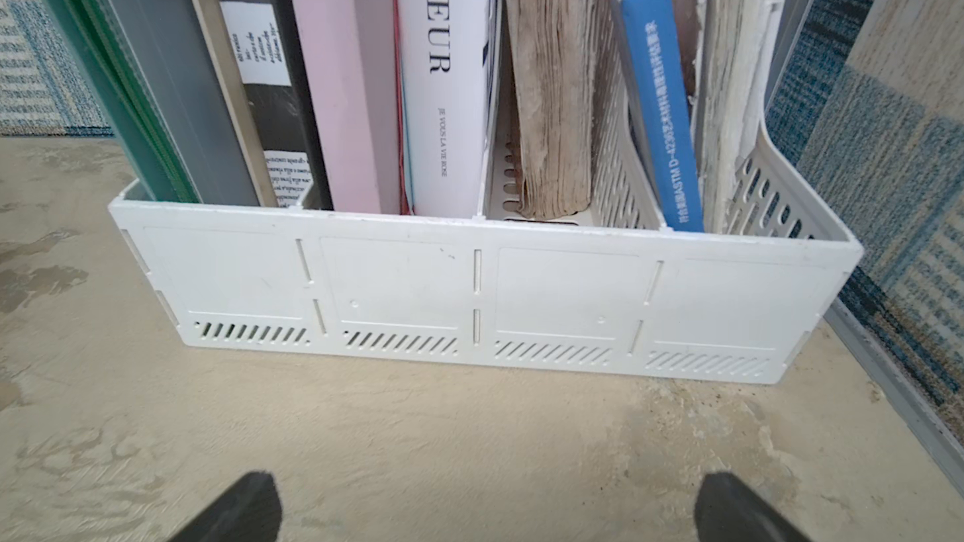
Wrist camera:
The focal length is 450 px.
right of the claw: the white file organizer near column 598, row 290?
yes
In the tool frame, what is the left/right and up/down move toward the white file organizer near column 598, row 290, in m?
right: 0.051 m, then down: 0.023 m
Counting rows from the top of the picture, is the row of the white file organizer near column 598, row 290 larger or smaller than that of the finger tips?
smaller
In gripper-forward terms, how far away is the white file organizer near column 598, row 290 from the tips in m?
0.117 m
